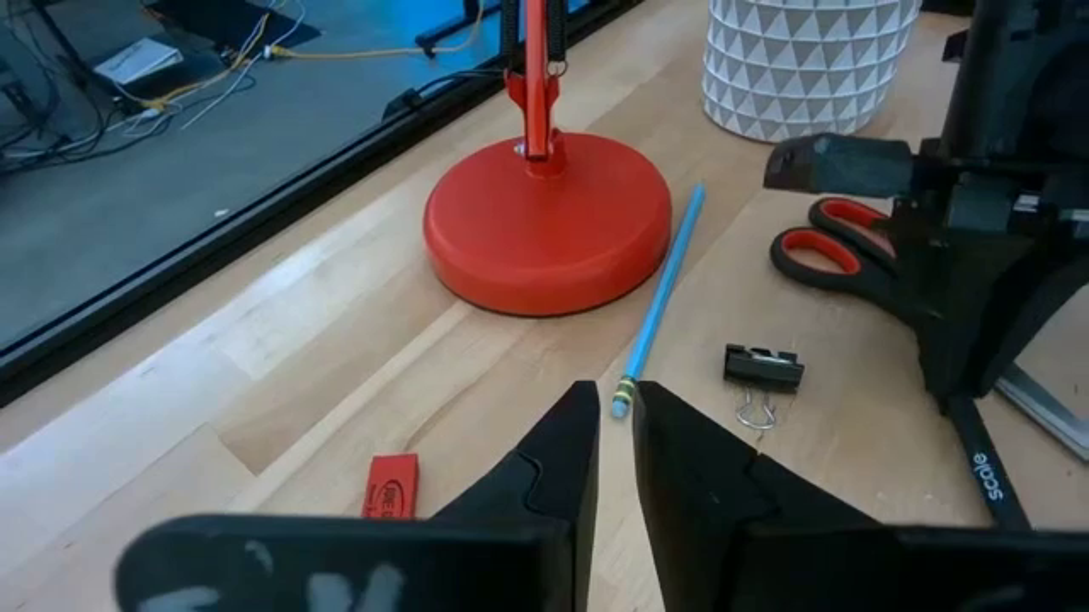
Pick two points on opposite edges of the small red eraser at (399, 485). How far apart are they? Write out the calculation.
Physical size ≈ 2.1 cm
Opposite edges: (366, 484), (417, 486)
Size in pixels = sqrt((417 - 366)^2 + (486 - 484)^2) = 51 px
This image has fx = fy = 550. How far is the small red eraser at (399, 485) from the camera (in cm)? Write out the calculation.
Depth = focal length * physical size / size in pixels = 550 * 2.1 / 51 = 22.6 cm
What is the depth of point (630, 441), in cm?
23.7
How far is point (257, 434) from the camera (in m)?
0.25
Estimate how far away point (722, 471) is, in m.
0.07
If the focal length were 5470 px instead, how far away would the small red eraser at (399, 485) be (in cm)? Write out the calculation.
Depth = focal length * physical size / size in pixels = 5470 * 2.1 / 51 = 225.2 cm
